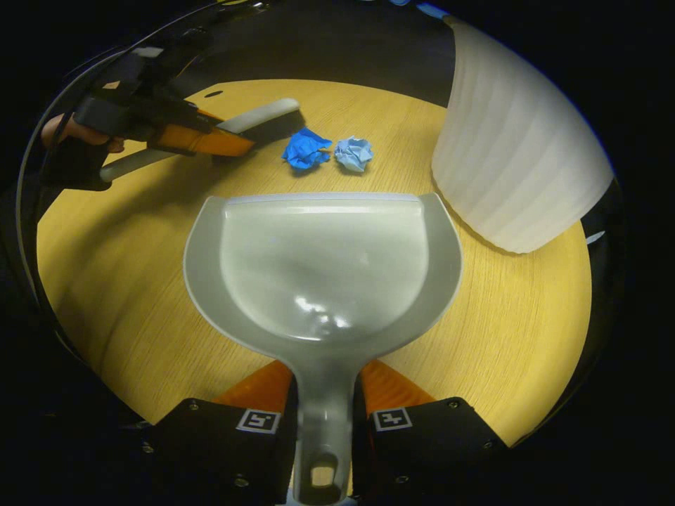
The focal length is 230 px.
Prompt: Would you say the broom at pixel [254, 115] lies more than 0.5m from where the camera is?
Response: no

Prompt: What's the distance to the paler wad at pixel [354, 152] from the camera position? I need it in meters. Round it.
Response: 0.21

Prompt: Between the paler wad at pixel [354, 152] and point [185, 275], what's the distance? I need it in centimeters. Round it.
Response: 20

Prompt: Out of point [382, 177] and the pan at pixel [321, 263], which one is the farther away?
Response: point [382, 177]

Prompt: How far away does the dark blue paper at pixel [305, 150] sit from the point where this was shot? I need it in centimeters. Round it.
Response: 21

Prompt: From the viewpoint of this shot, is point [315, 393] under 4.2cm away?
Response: no

